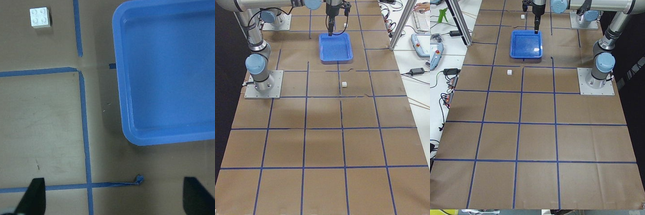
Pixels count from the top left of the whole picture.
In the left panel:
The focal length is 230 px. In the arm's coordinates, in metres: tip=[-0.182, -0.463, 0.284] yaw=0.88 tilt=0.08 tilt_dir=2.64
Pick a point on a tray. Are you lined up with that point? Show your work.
Tray: at (120, 79)
Going straight down, the gripper lands at: (107, 121)
Error right in the picture ~ 0.024 m
Error up in the picture ~ 0.083 m
Picture right, in the arm's axes = (cos(yaw), sin(yaw)) = (cos(0.88), sin(0.88)) = (0.637, 0.771)
Picture up, in the arm's axes = (-sin(yaw), cos(yaw)) = (-0.771, 0.637)
Move = error right * picture right + error up * picture up = 0.024 * (0.637, 0.771) + 0.083 * (-0.771, 0.637) = (-0.049, 0.071) m
Target = tip + move = (-0.182, -0.463) + (-0.049, 0.071) = (-0.231, -0.392) m
Distance to move = sqrt((-0.049)**2 + 0.071**2) = 0.086 m
Lined up (within 0.02 m)? 0.086 >= 0.02, so no
